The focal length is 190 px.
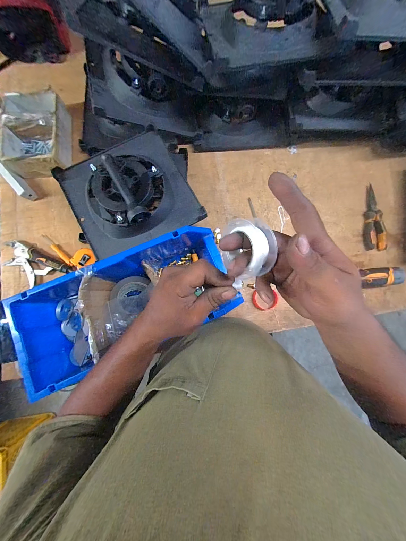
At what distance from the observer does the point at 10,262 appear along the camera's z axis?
554 millimetres

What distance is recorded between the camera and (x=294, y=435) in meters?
0.17

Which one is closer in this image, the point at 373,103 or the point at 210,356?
the point at 210,356

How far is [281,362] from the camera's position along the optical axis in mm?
273

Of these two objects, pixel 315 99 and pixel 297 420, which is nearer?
pixel 297 420

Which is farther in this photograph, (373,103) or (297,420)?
(373,103)

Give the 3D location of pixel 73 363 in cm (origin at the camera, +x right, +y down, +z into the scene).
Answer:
(-30.6, 21.9, 45.4)

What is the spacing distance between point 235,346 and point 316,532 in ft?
0.58

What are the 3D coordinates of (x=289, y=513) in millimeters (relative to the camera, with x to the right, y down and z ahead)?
(59, 164, 131)

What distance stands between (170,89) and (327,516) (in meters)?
0.76

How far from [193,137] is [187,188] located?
0.702 feet

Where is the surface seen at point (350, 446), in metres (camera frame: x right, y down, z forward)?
(0.123, 0.146, 0.160)

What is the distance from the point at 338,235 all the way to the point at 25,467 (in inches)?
30.33

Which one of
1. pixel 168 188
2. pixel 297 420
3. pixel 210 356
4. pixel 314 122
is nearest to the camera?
pixel 297 420

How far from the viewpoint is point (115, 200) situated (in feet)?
1.48

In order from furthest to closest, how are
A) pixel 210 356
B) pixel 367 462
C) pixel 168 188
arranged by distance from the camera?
pixel 168 188, pixel 210 356, pixel 367 462

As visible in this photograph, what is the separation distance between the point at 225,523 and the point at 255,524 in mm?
20

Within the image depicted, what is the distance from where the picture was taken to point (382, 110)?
53.3 centimetres

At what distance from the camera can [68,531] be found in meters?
0.14

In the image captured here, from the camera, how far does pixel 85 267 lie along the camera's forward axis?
385 millimetres

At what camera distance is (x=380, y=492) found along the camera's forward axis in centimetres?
13.4

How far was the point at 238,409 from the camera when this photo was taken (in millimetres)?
197

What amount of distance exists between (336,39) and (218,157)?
0.35 meters
